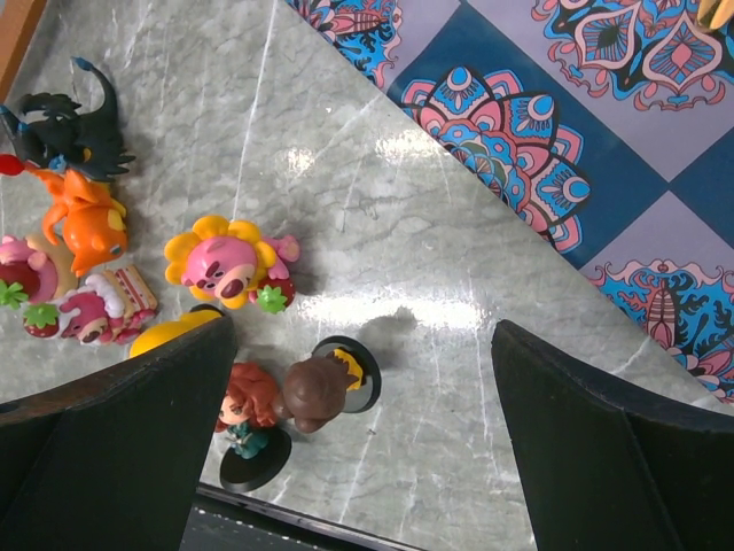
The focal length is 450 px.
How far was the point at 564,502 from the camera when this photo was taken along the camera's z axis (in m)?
0.091

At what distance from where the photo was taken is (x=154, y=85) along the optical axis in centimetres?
28.7

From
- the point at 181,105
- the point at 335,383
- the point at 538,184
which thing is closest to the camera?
the point at 538,184

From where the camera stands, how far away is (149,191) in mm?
307

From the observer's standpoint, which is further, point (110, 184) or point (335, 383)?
point (110, 184)

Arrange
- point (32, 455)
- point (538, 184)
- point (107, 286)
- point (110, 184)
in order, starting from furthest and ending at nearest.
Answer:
point (110, 184) → point (107, 286) → point (538, 184) → point (32, 455)

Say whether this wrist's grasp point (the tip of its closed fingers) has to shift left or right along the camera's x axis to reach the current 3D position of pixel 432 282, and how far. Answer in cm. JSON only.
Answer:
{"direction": "right", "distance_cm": 3.4}

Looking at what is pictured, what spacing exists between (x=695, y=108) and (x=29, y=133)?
33.8 centimetres

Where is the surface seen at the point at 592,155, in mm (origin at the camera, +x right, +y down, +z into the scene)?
(88, -48, 182)

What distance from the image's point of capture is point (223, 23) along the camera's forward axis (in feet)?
0.838

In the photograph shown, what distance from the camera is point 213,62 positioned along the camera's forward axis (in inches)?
10.37

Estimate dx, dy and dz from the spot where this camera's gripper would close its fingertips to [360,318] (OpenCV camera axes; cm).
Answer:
(-0.3, 0.7, 10.2)

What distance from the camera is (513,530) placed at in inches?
9.21

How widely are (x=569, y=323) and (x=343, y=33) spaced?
172 mm

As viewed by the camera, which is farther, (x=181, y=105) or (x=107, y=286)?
(x=107, y=286)

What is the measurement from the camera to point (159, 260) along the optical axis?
31.5 centimetres

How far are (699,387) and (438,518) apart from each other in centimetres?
15.0

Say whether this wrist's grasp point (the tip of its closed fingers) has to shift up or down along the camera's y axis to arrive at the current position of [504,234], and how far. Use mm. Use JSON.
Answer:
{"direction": "up", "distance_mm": 36}

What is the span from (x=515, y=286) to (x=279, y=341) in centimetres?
14.8

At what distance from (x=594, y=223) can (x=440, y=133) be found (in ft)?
0.248

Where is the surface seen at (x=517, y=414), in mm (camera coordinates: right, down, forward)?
(38, 38, 122)

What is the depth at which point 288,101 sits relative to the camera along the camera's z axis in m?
0.246

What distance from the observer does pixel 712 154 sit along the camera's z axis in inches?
6.58

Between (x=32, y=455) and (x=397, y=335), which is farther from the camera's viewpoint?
(x=397, y=335)

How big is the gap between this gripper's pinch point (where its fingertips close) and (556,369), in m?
0.068

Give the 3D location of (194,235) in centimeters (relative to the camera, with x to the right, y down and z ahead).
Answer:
(-9.0, -1.8, 22.3)

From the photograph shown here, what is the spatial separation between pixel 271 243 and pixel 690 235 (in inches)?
7.81
